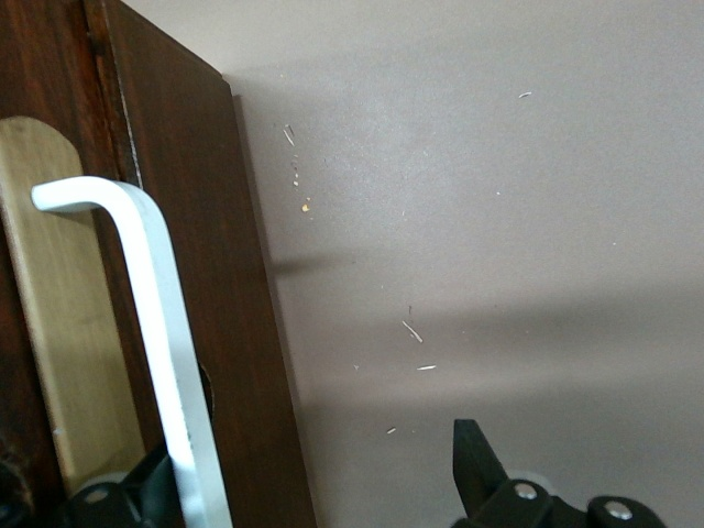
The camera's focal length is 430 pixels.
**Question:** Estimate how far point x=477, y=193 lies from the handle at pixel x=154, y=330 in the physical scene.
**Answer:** Approximately 0.187 m.

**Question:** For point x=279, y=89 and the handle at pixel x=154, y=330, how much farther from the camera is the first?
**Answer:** Roughly 0.140 m farther from the camera.

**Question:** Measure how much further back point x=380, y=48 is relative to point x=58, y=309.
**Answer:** 0.123 m.

